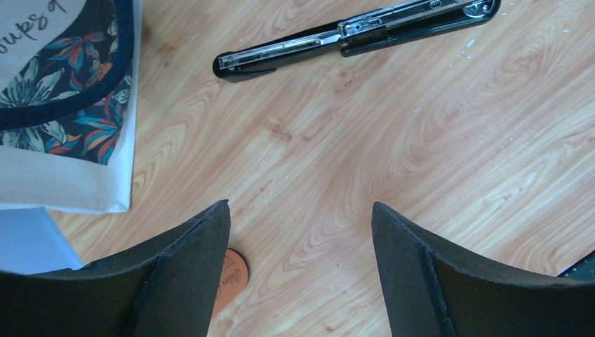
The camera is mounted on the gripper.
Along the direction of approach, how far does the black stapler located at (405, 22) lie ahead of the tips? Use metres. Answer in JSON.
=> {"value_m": 0.21}
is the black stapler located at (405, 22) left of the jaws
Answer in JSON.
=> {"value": false}
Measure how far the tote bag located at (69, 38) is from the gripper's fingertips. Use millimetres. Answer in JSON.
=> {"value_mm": 260}
